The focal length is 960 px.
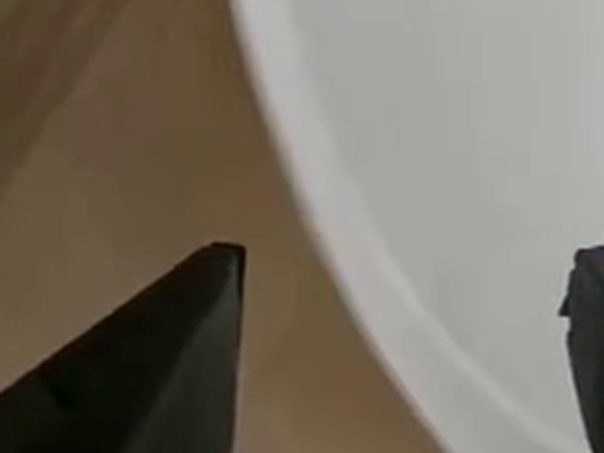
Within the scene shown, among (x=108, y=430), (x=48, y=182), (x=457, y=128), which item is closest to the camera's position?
(x=108, y=430)

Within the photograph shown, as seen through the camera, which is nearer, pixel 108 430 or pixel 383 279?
pixel 108 430

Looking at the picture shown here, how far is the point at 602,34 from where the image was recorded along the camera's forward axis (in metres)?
0.166

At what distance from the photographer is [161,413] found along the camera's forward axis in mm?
76

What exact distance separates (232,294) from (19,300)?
0.040 metres

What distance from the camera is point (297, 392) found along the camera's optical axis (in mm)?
144

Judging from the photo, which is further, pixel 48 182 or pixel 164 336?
pixel 48 182

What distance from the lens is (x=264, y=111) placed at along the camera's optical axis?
0.134 meters

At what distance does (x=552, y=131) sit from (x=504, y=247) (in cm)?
2.2

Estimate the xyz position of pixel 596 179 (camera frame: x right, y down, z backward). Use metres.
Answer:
(0.051, -0.008, -0.165)

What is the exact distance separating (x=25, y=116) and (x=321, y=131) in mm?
42

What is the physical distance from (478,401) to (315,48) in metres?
0.060

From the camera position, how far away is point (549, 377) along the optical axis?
159 millimetres

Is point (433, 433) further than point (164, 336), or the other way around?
point (433, 433)

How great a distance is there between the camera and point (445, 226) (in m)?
0.152

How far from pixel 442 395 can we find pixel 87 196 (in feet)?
0.197

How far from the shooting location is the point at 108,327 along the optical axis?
0.087 meters

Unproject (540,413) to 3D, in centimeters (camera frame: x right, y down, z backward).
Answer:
(3.9, 3.0, -15.9)

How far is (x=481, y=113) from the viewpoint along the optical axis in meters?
0.155

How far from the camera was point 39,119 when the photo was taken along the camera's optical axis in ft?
0.416

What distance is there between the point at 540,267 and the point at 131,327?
9.1 cm

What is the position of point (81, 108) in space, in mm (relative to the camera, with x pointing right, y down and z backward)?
(-29, -16, -129)

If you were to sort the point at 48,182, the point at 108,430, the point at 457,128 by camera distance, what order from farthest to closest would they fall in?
the point at 457,128 > the point at 48,182 > the point at 108,430
